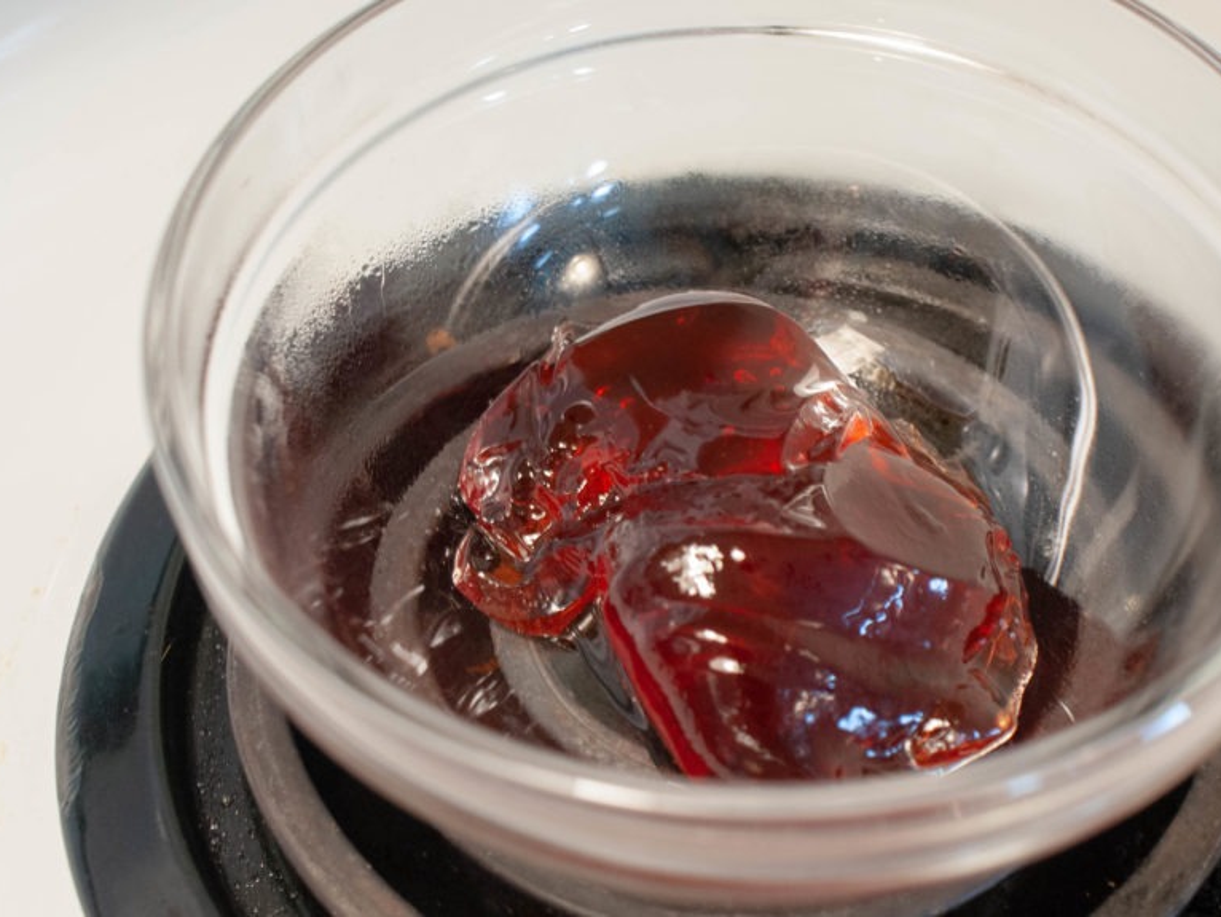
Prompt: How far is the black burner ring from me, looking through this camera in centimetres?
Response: 29.2 cm.

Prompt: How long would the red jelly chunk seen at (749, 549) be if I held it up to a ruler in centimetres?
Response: 8.7 cm.

